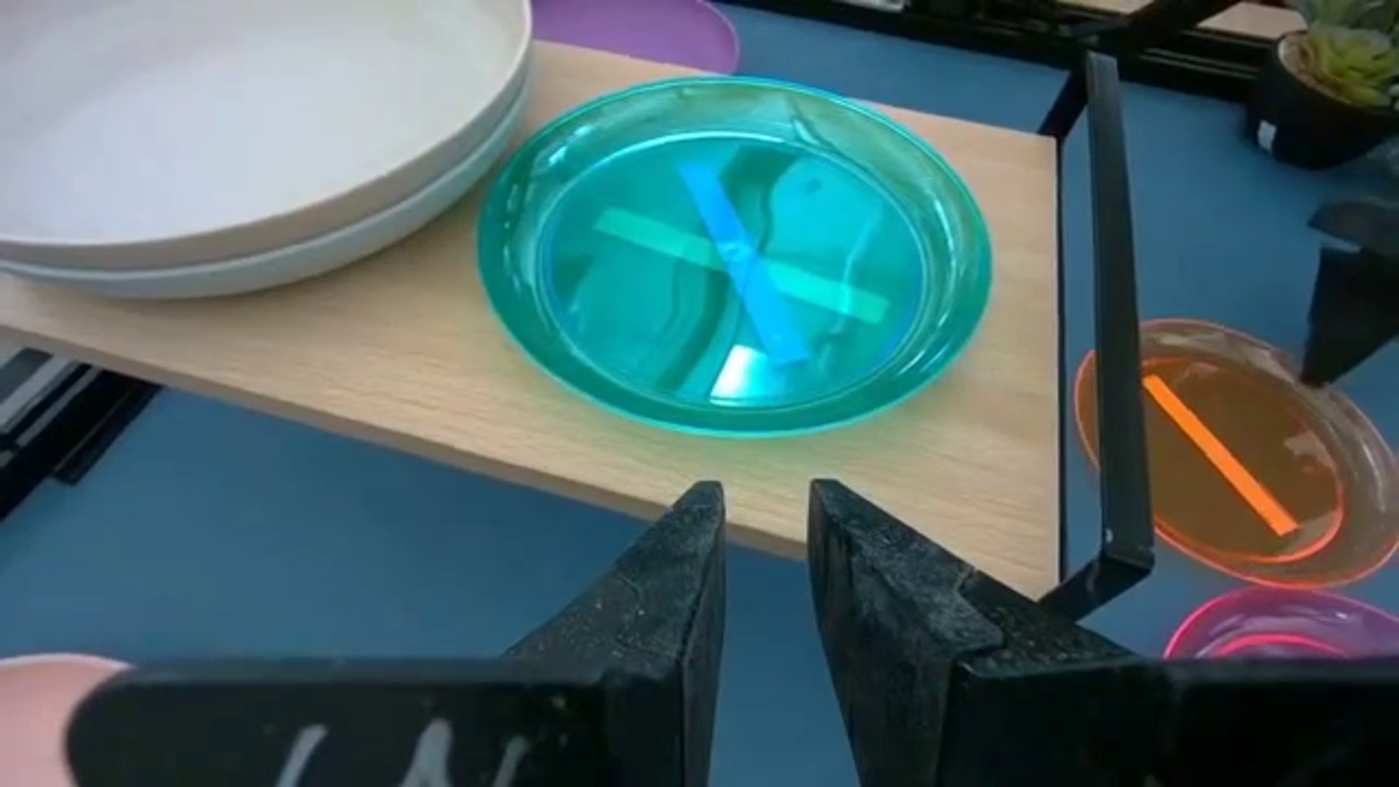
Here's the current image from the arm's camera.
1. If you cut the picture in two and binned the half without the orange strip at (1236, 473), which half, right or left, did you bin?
Left
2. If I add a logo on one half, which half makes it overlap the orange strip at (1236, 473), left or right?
Right
